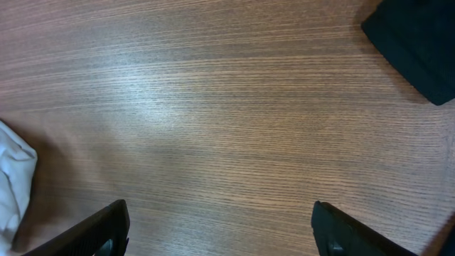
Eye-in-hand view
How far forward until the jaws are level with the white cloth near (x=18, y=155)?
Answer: ~19 cm
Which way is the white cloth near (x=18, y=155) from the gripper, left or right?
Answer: Left
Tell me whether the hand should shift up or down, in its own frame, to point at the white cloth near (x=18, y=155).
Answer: Down
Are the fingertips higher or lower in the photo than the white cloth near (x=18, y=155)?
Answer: Lower
